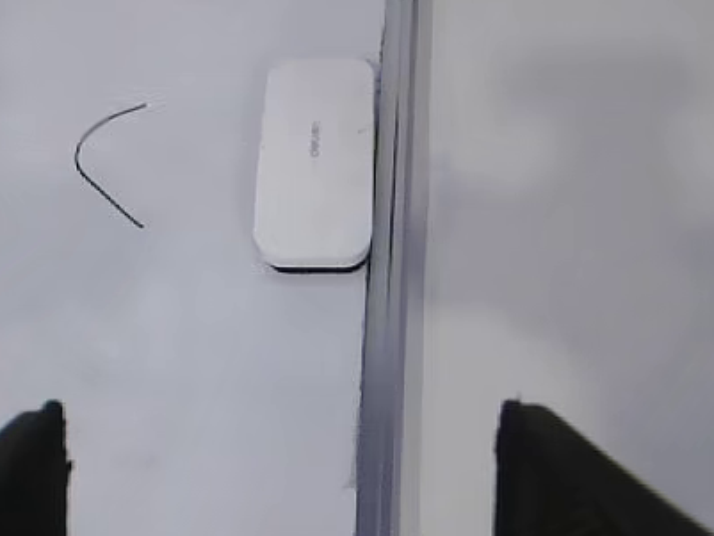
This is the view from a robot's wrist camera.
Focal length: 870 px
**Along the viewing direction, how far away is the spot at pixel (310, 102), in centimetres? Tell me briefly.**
48.8 cm from the camera.

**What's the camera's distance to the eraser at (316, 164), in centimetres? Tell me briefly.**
The depth is 46.7 cm.

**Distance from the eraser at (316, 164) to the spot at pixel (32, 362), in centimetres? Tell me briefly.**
Looks like 18.2 cm.

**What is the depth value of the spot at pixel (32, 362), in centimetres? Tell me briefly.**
About 44.6 cm.

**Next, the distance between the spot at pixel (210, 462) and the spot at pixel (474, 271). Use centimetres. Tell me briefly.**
That's roughly 17.0 cm.

